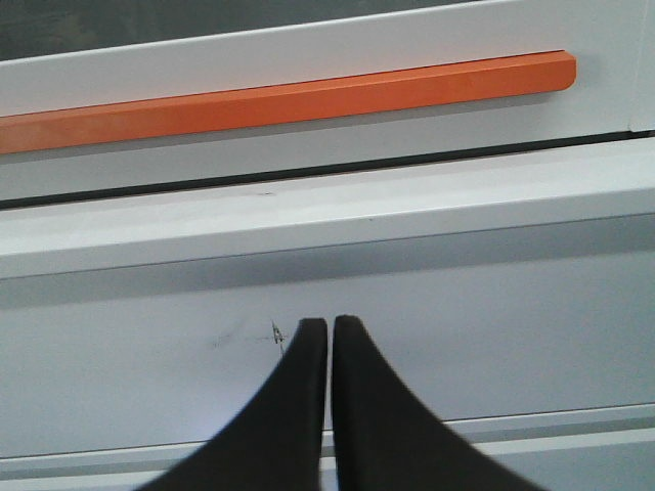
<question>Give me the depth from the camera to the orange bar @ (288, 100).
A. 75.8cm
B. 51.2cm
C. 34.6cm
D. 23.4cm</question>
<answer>C.</answer>
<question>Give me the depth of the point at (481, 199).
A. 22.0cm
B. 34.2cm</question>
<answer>B.</answer>
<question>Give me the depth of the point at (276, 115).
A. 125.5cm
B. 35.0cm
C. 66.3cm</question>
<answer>B.</answer>
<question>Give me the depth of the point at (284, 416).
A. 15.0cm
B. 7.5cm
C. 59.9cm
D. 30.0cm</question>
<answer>B.</answer>
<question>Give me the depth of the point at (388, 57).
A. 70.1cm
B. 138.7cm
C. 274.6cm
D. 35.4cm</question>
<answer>D.</answer>
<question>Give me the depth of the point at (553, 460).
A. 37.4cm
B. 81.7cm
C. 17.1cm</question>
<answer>A.</answer>
